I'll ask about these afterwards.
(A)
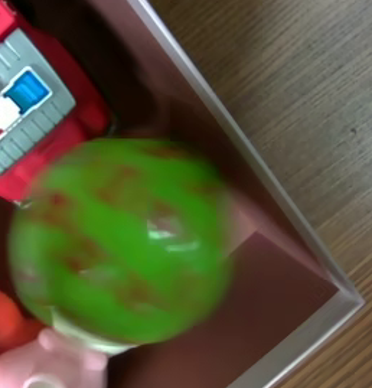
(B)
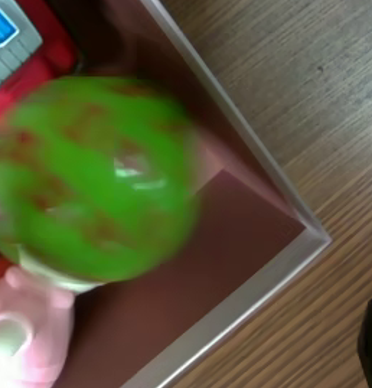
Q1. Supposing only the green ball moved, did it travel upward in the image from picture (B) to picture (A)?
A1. No

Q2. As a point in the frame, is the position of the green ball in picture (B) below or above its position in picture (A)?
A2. Above

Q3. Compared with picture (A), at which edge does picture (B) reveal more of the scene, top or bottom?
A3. Bottom

